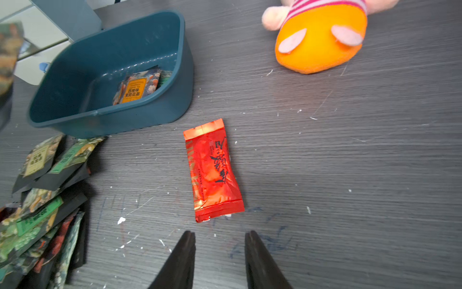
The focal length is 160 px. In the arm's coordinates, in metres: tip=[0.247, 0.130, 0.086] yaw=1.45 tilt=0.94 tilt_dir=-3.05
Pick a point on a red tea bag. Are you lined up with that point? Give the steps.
Red tea bag: pixel (212, 170)
Where the gripper would land if it went straight down: (245, 234)
Error right in the picture ≈ -0.032 m
Error up in the picture ≈ 0.060 m
Picture right, in the arm's axes = (cos(yaw), sin(yaw)) = (cos(1.45), sin(1.45)) = (0.121, 0.993)
Picture up, in the arm's axes = (-sin(yaw), cos(yaw)) = (-0.993, 0.121)
Move = error right * picture right + error up * picture up = -0.032 * (0.121, 0.993) + 0.060 * (-0.993, 0.121) = (-0.063, -0.025) m
New position = tip + move = (0.247, 0.130) + (-0.063, -0.025) = (0.184, 0.105) m
Length of the move = sqrt((-0.063)^2 + (-0.025)^2) = 0.068 m
Lined up (within 0.02 m)? 0.068 >= 0.02, so no
